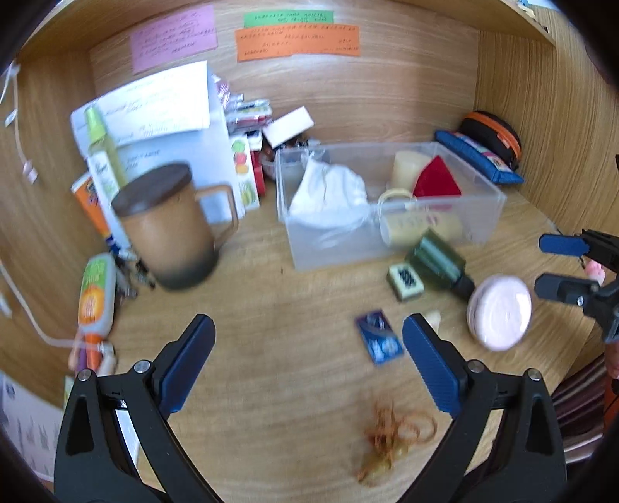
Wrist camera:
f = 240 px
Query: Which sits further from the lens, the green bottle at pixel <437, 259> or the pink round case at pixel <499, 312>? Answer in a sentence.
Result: Comparing how far the pink round case at pixel <499, 312> and the green bottle at pixel <437, 259> are from the camera, the farther is the green bottle.
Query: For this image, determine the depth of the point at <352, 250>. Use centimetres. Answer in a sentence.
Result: The distance from the camera to the point at <352, 250> is 23.4 centimetres.
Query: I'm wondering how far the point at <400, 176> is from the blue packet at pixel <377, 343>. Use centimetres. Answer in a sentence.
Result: The real-world distance between the blue packet at pixel <377, 343> and the point at <400, 176> is approximately 21.4 centimetres.
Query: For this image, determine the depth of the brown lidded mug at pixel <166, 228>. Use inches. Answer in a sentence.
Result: In camera coordinates, the brown lidded mug at pixel <166, 228> has a depth of 7.1 inches.
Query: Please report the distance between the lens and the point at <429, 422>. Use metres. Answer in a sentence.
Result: From where the picture was taken, the point at <429, 422> is about 0.125 metres away.
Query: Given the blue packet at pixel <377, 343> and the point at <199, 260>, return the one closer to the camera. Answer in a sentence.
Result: Out of the blue packet at pixel <377, 343> and the point at <199, 260>, closest to the camera is the blue packet at pixel <377, 343>.
